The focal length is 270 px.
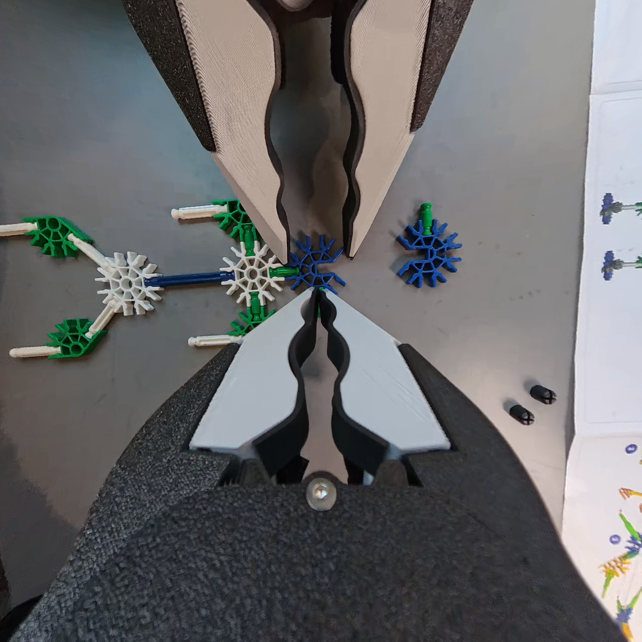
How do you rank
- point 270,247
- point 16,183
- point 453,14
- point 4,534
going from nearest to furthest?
point 453,14, point 270,247, point 16,183, point 4,534

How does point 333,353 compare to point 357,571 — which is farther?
point 333,353

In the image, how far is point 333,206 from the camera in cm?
15.6

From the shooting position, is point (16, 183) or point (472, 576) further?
point (16, 183)

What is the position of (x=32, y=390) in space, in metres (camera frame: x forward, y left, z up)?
(0.178, 0.191, -0.046)

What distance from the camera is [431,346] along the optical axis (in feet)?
0.534

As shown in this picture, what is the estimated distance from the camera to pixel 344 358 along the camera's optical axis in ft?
0.312

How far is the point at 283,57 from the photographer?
13.1 cm

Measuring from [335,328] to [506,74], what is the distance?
0.549 feet

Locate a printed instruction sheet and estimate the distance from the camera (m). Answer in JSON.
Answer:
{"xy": [611, 312], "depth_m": 0.155}

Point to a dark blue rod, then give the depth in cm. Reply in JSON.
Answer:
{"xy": [187, 279], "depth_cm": 16.0}

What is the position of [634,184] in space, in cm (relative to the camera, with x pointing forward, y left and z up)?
(14.6, -17.0, 7.4)

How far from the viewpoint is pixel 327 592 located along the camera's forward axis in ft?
0.133

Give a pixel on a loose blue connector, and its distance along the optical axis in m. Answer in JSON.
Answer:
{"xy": [431, 258], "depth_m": 0.150}

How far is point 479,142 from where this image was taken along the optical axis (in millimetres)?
148

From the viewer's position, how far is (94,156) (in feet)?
0.519

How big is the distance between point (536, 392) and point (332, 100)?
0.667 ft

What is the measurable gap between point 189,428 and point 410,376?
6.4 centimetres

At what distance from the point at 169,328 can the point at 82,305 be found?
57mm

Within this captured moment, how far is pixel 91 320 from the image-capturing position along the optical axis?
171 mm
